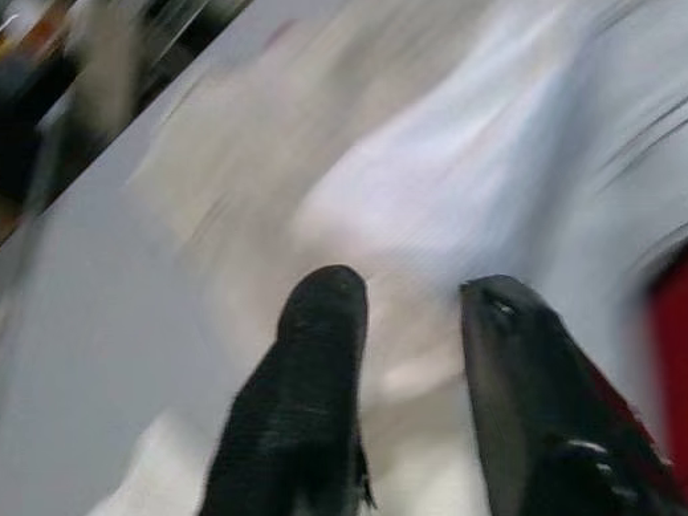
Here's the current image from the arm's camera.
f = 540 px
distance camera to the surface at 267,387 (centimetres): 6.6
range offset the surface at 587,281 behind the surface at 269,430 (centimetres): 11.2
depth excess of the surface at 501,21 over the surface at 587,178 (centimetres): 7.9
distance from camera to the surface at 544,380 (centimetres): 6.8
